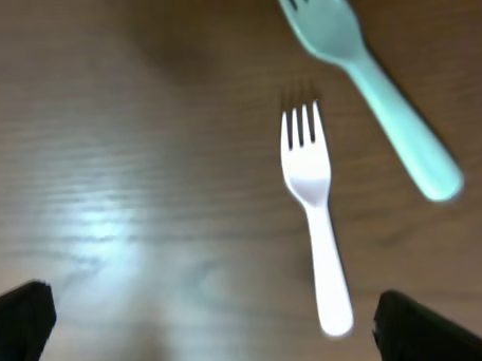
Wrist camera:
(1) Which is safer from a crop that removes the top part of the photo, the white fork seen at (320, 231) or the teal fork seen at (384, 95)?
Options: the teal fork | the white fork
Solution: the white fork
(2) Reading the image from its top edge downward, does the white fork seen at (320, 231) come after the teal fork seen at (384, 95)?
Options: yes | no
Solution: yes
